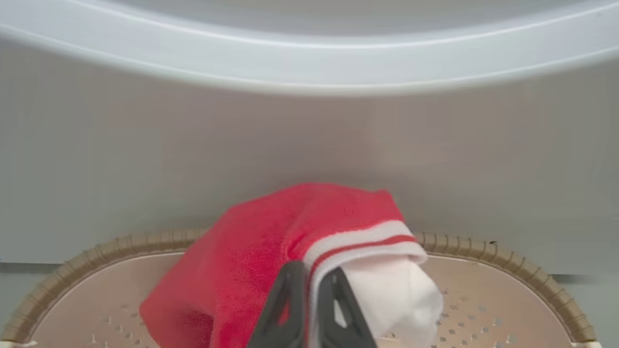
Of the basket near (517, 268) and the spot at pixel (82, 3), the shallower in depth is the spot at pixel (82, 3).
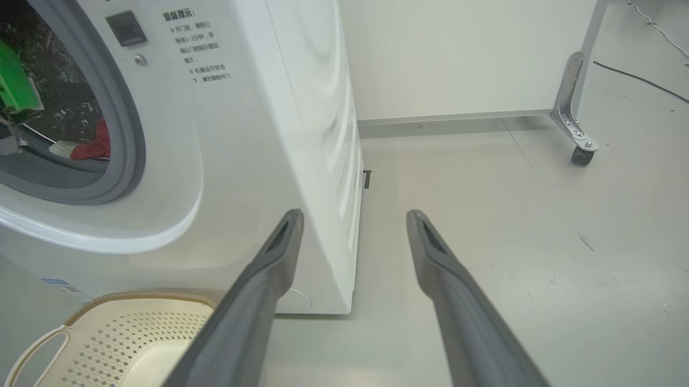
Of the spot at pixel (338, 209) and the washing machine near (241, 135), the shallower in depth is the washing machine near (241, 135).
